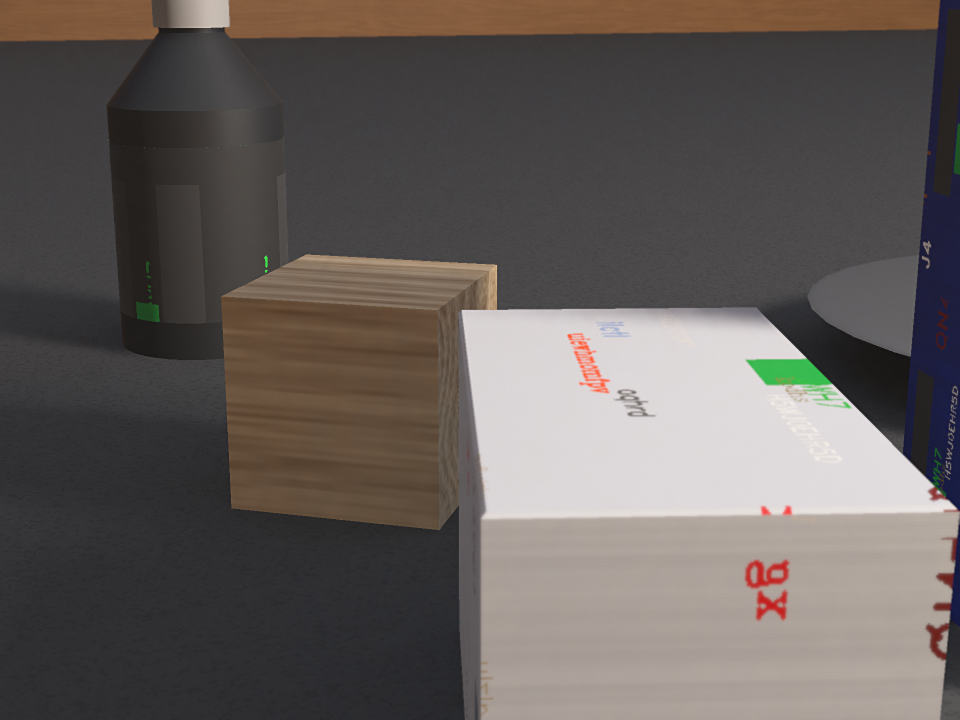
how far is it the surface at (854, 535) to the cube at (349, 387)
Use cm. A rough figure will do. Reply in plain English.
Best guess: 21 centimetres.
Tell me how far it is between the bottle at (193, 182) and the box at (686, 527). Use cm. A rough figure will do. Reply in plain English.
It's about 39 centimetres.
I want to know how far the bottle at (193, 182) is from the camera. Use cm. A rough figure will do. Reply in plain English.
It's roughly 55 centimetres from the lens.
